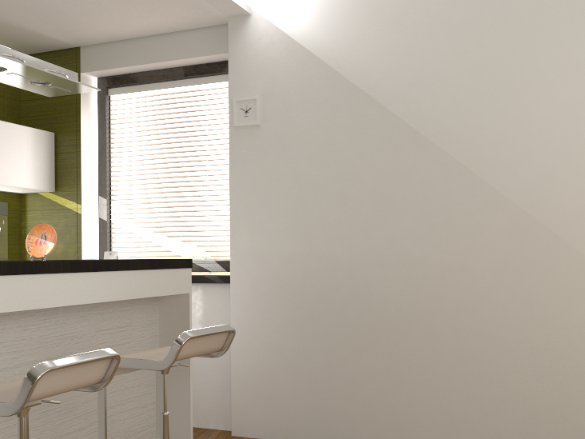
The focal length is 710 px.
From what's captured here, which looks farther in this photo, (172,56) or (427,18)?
(172,56)

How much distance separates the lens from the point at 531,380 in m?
3.82

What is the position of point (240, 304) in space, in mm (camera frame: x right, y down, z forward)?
(-327, 537, 4464)

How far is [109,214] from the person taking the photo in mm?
5193

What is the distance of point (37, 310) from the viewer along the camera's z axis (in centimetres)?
312

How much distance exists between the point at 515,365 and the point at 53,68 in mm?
2838

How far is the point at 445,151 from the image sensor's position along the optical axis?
4.04m

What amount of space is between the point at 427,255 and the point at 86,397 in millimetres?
2003

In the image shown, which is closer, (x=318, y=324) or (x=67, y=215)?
(x=318, y=324)

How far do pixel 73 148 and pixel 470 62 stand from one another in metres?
2.82

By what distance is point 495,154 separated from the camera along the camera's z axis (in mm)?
3946

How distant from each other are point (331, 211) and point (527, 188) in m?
1.11

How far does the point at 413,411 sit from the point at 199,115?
2447 mm

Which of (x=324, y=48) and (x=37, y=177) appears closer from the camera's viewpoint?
(x=324, y=48)

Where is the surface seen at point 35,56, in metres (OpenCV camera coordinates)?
(-1.92, -1.22, 5.28)

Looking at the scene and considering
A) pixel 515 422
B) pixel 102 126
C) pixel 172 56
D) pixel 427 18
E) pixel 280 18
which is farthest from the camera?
pixel 102 126

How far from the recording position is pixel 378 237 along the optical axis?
4.16 m

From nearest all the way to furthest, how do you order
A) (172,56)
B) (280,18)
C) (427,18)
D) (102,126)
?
(427,18)
(280,18)
(172,56)
(102,126)

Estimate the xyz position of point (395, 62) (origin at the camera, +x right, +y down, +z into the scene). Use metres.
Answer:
(0.59, -0.90, 4.17)

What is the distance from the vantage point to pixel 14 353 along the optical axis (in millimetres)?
2977

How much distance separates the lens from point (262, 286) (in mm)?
4414

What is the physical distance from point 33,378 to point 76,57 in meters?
3.71

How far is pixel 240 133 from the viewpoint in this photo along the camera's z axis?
14.8 ft
